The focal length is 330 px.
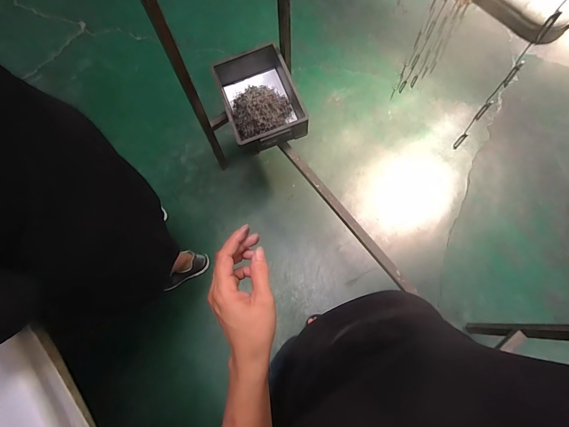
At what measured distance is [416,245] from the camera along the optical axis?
137.0 centimetres

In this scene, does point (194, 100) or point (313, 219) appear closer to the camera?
point (194, 100)

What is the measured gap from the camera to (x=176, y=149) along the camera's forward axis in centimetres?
157.1

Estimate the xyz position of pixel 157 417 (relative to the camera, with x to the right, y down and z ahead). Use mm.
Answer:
(-446, 717, 1148)

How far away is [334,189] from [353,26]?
36.69 inches

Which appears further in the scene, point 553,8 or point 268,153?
point 553,8

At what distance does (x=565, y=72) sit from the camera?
1605 mm

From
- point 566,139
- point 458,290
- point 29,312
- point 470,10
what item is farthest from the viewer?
point 470,10

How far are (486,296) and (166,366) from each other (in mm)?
1245

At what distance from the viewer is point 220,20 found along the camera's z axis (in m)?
1.82

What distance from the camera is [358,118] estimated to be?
5.127 feet

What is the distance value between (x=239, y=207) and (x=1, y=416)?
102.1cm

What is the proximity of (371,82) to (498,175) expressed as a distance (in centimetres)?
73.8

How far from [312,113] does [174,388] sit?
1324 mm

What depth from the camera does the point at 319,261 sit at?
1.36 metres

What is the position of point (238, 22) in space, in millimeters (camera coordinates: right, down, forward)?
(-256, -1059, 1805)

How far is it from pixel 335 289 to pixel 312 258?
155mm

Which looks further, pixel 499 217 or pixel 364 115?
pixel 364 115

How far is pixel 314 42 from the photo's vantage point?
1.74 m

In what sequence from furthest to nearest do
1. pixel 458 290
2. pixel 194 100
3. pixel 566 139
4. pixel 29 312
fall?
pixel 566 139
pixel 458 290
pixel 194 100
pixel 29 312

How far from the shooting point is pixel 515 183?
1457 millimetres

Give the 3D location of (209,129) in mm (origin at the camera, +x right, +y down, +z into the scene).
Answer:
(-273, -306, 1193)

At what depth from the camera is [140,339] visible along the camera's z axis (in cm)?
101.6
